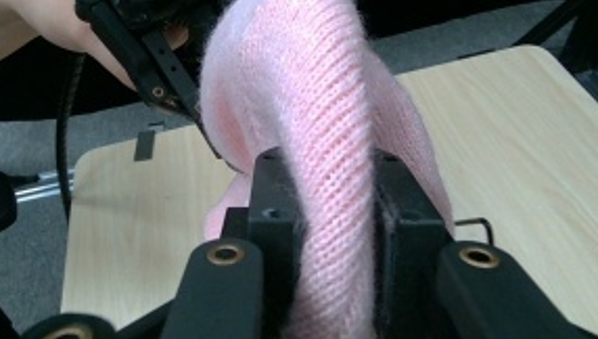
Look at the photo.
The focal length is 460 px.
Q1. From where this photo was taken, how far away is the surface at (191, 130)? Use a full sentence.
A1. As far as I can tell, the surface at (191, 130) is 21.2 inches from the camera.

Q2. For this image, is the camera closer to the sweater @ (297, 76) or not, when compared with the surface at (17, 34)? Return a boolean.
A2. true

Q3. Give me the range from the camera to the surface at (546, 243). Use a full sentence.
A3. From where the picture was taken, the surface at (546, 243) is about 16.9 inches away.

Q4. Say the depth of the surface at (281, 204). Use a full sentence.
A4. As far as I can tell, the surface at (281, 204) is 3.2 inches from the camera.

